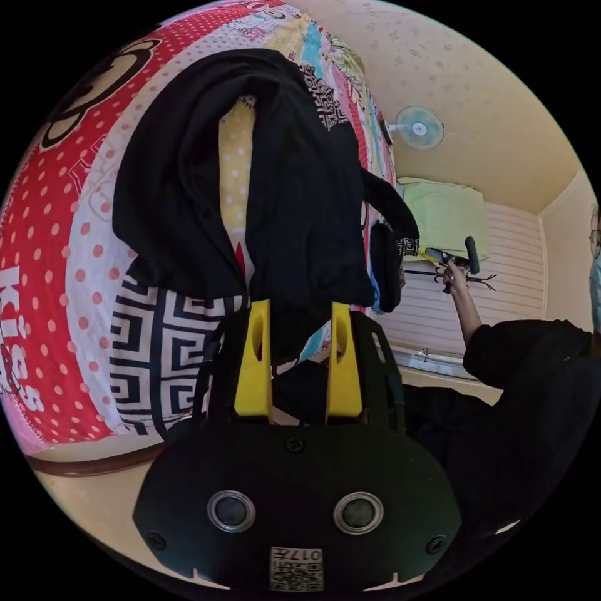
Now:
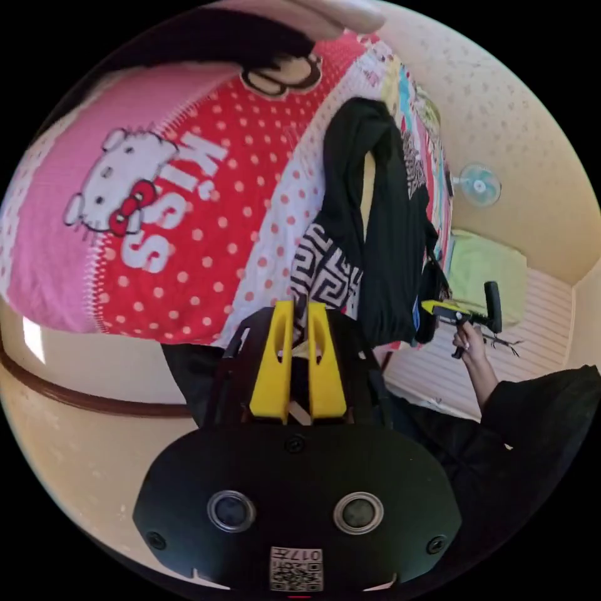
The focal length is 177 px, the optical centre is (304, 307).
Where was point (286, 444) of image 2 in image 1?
on the gripper
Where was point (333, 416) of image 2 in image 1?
on the gripper
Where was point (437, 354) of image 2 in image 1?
[413, 304]
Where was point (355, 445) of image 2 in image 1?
on the gripper
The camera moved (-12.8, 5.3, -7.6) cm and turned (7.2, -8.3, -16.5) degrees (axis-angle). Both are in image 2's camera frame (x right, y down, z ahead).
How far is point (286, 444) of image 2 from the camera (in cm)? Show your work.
Match in image 1: it moves with the camera, so can't triangulate
Estimated depth ~ 4.8 cm
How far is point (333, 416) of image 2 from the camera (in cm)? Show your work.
Match in image 1: it moves with the camera, so can't triangulate
Estimated depth ~ 6.1 cm
